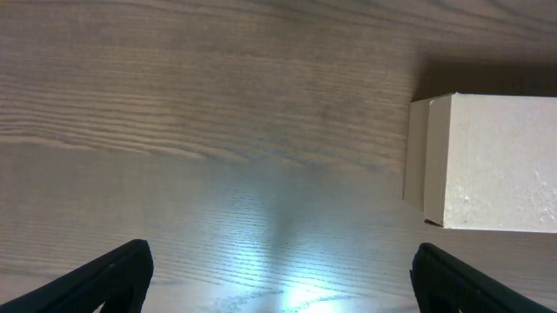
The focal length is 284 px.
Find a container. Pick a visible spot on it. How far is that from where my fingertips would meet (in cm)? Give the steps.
Where the fingertips would meet: at (277, 256), depth ≈ 9.5 cm
Container: at (488, 161), depth ≈ 27.8 cm
Ahead = object depth - fingertip depth = 27.8 - 9.5 = 18.3 cm
Right of the fingertips ≈ 20.7 cm
Down from the fingertips ≈ -3.0 cm
Total distance = sqrt(ahead^2 + right^2 + down^2) = sqrt(18.3^2 + 20.7^2 + (-3.0)^2) = 27.8 cm
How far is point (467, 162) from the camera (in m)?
0.278
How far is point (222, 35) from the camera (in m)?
0.375
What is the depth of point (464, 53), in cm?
37.1
